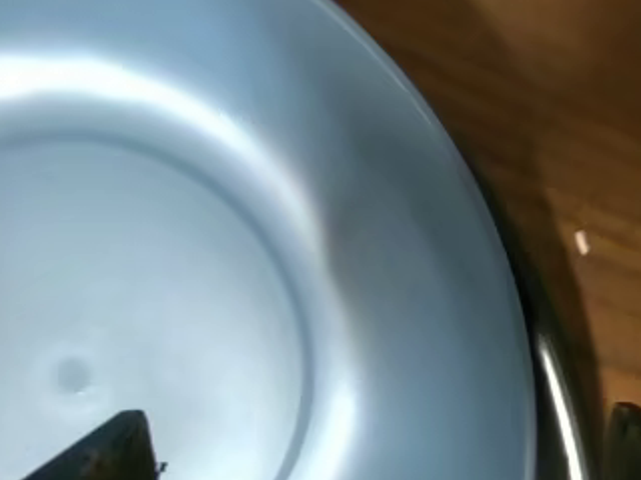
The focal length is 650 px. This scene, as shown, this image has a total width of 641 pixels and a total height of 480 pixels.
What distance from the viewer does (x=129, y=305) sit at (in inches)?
6.49

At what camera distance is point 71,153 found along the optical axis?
0.531 ft

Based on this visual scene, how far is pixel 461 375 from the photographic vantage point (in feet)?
0.42

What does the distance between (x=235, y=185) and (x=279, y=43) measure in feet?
0.13

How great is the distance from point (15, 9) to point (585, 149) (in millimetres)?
138

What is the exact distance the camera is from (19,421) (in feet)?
0.55

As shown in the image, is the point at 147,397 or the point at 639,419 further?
the point at 147,397

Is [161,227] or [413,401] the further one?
[161,227]

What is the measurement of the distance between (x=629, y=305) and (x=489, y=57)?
0.244ft

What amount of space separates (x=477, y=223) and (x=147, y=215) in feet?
0.28

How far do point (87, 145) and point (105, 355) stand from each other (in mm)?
52

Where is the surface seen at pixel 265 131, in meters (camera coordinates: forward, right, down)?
(0.153, -0.012, -0.026)

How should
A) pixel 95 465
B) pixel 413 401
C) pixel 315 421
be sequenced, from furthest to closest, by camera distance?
pixel 315 421
pixel 413 401
pixel 95 465

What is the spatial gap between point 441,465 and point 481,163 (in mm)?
74

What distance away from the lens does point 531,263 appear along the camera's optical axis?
162 mm

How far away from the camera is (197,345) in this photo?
0.17 meters

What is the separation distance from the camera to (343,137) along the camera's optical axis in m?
0.14

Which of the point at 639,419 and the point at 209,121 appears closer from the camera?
the point at 639,419

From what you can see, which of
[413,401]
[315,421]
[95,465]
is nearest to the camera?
[95,465]

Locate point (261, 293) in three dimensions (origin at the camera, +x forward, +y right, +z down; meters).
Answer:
(0.163, -0.014, 0.013)

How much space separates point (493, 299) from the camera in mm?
118

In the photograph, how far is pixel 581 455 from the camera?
149 millimetres

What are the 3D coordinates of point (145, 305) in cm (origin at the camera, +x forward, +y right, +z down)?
(16.5, -4.3, 1.6)
